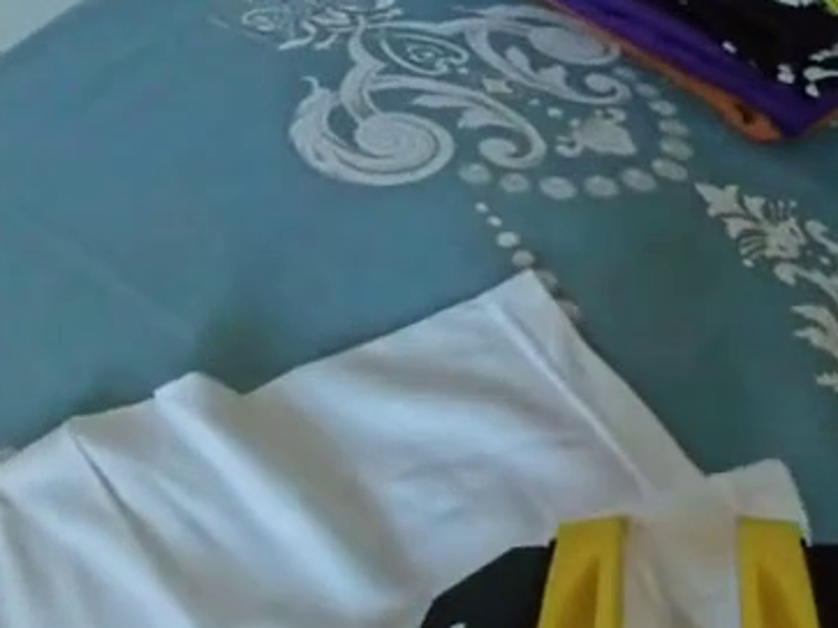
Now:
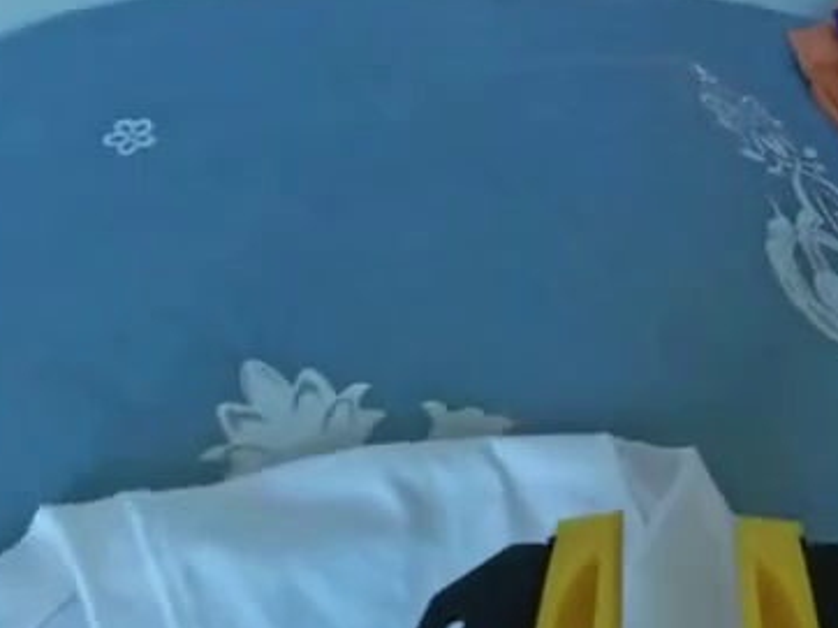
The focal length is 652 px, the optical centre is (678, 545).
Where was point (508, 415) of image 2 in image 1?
[6, 442]
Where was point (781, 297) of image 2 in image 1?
[306, 171]
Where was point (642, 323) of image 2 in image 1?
[130, 284]
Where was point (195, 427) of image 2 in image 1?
out of view
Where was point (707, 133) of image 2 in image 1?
[242, 49]
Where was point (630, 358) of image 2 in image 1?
[116, 325]
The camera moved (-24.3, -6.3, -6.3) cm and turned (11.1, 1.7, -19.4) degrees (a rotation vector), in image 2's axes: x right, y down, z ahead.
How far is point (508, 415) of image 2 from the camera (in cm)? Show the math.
Same point in image 1: (6, 442)
Lens distortion: too large to triangulate
Depth by eye ≈ 29.9 cm
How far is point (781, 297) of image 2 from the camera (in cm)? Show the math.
Same point in image 1: (306, 171)
Lens distortion: too large to triangulate
Depth by eye ≈ 44.2 cm
